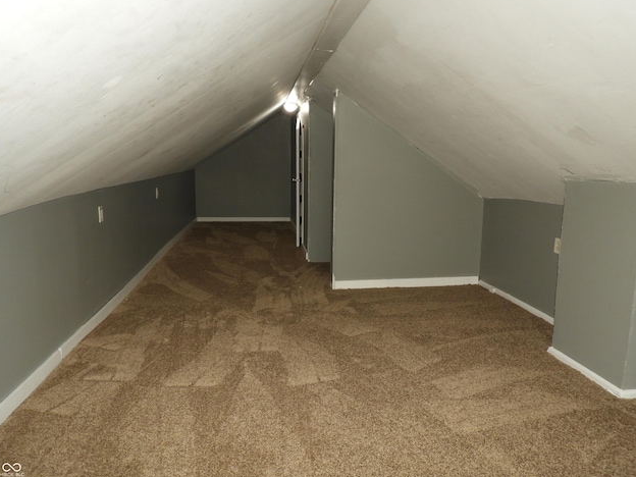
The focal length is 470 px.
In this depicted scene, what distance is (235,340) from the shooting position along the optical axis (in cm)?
311

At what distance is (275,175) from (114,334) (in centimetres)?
615

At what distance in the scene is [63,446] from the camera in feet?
6.33

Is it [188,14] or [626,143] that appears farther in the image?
[626,143]

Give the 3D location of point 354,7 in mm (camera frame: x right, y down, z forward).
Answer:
(181, -1154, 2329)

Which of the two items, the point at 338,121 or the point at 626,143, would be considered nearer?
the point at 626,143

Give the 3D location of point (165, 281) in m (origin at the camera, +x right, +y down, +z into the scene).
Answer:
(-1.48, 0.42, 4.54)

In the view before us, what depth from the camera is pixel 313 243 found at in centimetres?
543

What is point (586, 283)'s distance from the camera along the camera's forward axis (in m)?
2.65

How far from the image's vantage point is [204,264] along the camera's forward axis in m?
5.27

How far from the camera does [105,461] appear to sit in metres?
1.85

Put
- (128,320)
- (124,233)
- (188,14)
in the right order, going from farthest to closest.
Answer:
(124,233), (128,320), (188,14)

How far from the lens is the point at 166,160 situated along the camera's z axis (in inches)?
172

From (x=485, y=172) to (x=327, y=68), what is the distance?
4.91ft

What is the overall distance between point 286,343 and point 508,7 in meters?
2.25

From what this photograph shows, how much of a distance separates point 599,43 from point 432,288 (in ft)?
10.1

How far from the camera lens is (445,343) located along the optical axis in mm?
3105

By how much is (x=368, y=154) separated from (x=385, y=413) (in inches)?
102

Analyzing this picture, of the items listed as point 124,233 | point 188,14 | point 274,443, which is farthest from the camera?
point 124,233

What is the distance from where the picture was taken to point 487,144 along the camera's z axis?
3.06 meters

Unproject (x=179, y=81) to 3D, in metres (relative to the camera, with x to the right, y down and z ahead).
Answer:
(-0.59, -0.68, 2.00)

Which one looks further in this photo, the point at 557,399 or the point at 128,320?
the point at 128,320

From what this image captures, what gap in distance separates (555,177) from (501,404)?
4.69ft
